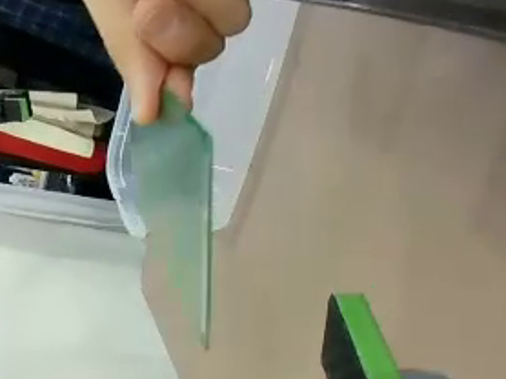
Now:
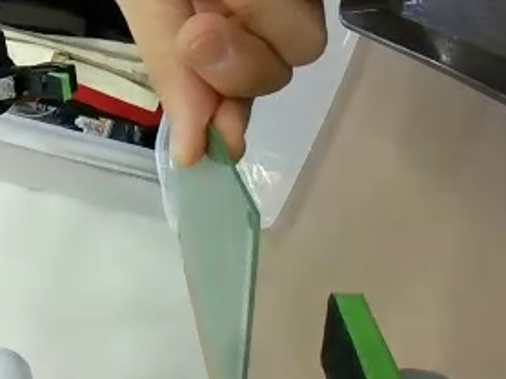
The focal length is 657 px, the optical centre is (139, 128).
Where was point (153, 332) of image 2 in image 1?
[110, 375]
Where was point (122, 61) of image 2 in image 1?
[55, 109]
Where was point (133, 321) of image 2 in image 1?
[89, 366]
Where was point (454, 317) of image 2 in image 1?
[413, 259]
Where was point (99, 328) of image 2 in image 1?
[56, 376]
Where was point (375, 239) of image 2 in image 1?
[329, 211]
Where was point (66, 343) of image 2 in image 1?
out of view
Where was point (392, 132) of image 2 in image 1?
[331, 114]
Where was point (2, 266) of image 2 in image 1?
out of view
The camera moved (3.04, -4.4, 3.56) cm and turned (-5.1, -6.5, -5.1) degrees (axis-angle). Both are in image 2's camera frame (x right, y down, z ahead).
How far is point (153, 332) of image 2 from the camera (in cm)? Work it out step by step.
Match in image 1: (110, 375)
Lens distortion: too large to triangulate
Depth ≈ 203.9 cm
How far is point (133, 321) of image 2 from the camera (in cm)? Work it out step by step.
Match in image 1: (89, 366)
Lens distortion: too large to triangulate
Depth ≈ 201.8 cm
